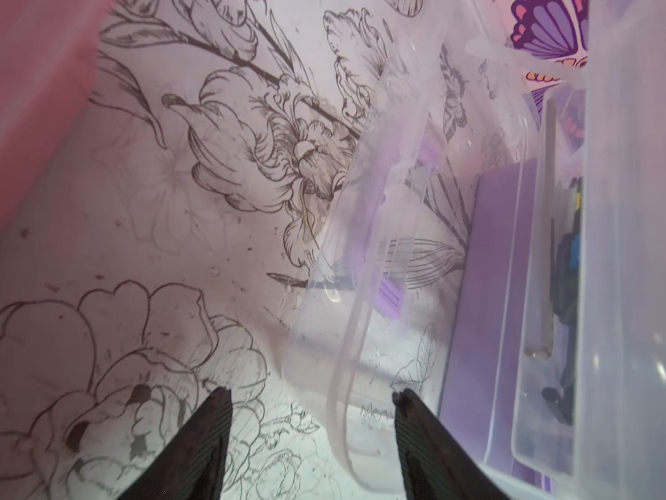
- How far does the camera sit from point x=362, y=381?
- 173mm
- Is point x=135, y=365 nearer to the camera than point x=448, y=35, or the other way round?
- point x=135, y=365
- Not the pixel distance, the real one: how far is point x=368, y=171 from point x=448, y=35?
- 193mm
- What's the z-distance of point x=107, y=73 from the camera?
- 95mm
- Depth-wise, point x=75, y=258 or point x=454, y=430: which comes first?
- point x=75, y=258
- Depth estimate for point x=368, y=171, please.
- 186mm
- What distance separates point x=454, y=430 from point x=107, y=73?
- 283mm
